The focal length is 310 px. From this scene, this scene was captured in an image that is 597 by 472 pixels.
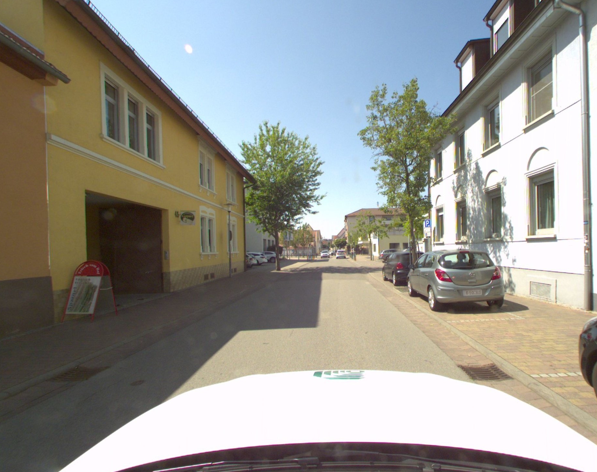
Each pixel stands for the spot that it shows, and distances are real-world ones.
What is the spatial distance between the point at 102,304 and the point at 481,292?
8.99 metres

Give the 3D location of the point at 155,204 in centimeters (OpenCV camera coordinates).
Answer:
(-516, -109, 1236)

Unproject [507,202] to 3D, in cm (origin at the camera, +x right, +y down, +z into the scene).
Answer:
(676, -106, 945)

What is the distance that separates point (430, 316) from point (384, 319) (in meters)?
1.10

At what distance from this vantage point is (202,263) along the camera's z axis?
53.9 ft

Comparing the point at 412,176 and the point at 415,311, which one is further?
the point at 412,176

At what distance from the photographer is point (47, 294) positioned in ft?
24.6

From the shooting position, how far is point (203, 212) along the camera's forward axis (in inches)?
669

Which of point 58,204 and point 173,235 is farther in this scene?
point 173,235

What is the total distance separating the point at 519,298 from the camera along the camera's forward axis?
803 centimetres

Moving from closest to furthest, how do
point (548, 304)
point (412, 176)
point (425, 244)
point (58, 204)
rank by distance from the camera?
point (548, 304), point (58, 204), point (412, 176), point (425, 244)

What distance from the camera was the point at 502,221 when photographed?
972 cm

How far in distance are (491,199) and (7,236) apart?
13296 mm

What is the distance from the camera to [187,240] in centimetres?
1487

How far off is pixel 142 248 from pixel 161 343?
7417 millimetres

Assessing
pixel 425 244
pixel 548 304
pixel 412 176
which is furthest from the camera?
pixel 425 244

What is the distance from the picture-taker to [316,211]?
2769 cm

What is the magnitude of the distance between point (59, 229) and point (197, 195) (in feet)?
27.9

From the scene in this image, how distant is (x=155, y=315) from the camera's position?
31.9 ft

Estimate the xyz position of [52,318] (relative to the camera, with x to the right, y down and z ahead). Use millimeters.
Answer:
(-5313, 1798, 7509)

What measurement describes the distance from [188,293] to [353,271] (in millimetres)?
11574

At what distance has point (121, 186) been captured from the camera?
10448 millimetres

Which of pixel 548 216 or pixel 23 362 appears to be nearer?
pixel 23 362
